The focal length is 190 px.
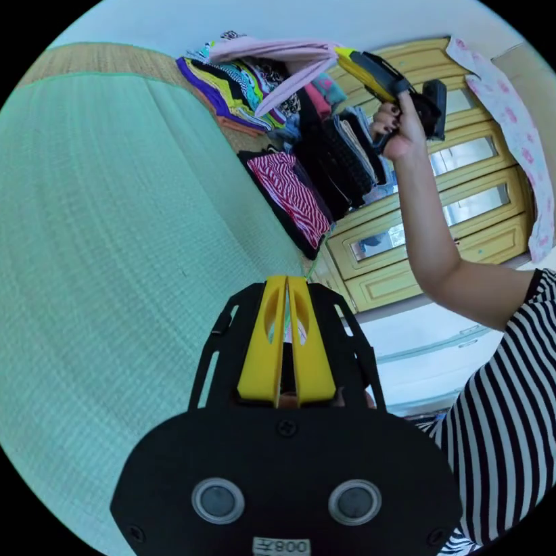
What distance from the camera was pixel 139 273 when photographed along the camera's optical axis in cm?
20.5

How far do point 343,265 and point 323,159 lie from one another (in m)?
0.943

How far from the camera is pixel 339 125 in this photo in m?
0.723

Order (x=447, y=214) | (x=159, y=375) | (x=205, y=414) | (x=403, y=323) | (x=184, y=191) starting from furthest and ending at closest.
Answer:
(x=403, y=323), (x=447, y=214), (x=184, y=191), (x=159, y=375), (x=205, y=414)

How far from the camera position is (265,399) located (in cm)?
6.0

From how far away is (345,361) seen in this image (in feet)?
0.228

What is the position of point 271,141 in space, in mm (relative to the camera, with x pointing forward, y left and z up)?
(785, 38, 659)

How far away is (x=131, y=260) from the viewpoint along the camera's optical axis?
0.201 metres

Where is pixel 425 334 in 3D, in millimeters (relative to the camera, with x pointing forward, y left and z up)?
(1496, -1470, -556)

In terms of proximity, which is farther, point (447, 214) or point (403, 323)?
point (403, 323)

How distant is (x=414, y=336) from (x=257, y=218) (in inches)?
76.00

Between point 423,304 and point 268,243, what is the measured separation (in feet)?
5.304

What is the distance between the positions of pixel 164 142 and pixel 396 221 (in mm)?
1504

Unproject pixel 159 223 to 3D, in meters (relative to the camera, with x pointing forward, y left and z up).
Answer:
(0.249, 0.177, 0.082)

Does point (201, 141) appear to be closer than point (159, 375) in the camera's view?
No

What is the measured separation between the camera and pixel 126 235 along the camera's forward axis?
0.661 feet

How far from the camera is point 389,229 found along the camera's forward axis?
4.291ft

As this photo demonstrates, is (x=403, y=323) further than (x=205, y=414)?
Yes

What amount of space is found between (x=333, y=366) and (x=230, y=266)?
299mm

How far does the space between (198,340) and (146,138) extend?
0.373m

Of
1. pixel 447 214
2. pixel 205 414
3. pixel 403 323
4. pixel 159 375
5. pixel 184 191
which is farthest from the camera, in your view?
pixel 403 323

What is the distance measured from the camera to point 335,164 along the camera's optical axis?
2.643 feet

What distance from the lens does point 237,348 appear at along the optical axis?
0.250 ft
